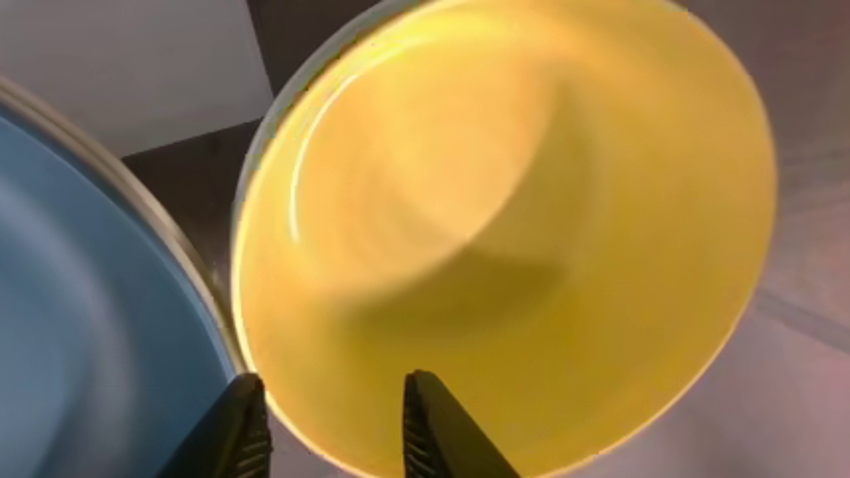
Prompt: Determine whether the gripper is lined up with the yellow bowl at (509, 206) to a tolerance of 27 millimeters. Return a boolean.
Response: False

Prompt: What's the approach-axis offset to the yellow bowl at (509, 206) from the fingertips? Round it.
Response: 9 centimeters in the pointing direction.

